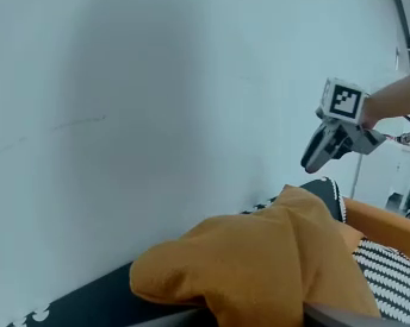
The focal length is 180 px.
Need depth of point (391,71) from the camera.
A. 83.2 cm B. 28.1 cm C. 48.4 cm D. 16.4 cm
A.

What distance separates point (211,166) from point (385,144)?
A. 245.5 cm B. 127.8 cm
B.

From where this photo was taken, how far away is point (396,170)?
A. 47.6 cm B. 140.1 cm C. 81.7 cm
C.

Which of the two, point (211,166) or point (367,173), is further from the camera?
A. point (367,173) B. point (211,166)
A.

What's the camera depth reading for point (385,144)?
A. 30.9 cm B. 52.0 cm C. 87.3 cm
C.

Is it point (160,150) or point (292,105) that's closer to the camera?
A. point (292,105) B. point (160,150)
B.

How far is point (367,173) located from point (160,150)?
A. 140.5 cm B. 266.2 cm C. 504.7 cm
A.

